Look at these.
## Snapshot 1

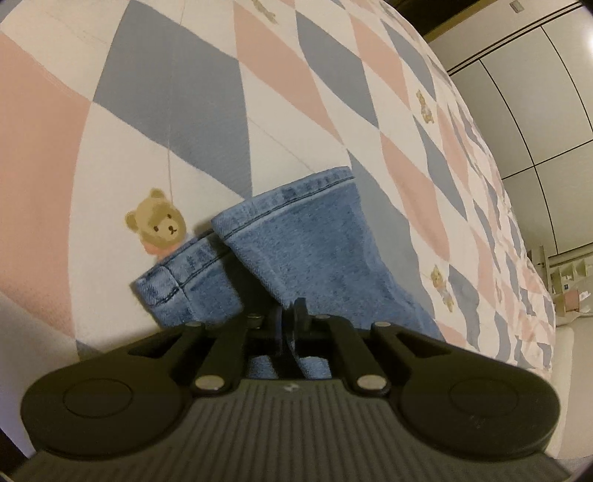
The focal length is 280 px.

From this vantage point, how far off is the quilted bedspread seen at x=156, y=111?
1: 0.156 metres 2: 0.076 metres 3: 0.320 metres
1
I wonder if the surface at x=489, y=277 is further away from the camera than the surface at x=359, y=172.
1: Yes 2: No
1
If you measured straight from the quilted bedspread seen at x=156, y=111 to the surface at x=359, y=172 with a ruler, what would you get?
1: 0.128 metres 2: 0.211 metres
2
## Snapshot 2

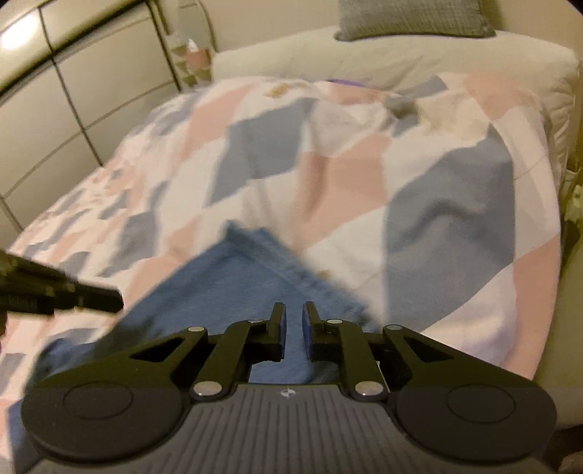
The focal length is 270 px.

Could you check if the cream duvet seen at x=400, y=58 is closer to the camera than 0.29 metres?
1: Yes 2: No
2
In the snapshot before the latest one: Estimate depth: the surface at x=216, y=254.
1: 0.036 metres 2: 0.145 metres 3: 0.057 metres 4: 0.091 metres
2
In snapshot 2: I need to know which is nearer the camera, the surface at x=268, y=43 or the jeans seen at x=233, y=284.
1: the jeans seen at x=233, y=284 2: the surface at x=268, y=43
1
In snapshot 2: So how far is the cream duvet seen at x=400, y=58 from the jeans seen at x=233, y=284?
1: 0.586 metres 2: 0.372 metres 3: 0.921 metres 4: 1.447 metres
1
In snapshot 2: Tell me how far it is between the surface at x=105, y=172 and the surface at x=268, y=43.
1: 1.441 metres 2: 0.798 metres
2
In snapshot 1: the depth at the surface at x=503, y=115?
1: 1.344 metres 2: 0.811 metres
1
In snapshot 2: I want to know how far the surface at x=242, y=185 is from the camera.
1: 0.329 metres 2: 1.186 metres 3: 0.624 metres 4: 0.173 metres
1
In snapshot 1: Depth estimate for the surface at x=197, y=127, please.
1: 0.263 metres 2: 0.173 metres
2
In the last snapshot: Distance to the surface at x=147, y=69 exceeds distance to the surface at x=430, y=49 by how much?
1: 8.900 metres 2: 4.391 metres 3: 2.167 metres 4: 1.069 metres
4
